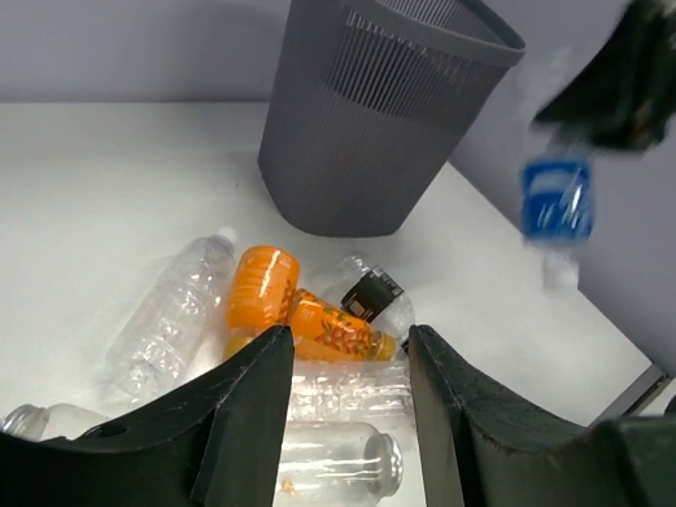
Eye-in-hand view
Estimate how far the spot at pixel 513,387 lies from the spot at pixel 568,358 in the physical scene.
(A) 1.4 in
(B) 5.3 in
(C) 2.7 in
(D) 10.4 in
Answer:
B
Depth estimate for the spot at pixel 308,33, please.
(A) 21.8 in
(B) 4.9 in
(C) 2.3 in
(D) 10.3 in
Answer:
A
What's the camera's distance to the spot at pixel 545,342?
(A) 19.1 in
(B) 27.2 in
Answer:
B
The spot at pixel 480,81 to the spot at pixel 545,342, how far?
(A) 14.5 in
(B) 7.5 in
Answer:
A
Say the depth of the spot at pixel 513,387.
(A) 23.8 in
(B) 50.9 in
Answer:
A
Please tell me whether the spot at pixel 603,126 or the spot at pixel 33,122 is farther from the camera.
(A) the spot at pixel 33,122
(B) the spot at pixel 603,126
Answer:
A
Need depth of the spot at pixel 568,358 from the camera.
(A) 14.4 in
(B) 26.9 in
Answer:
B
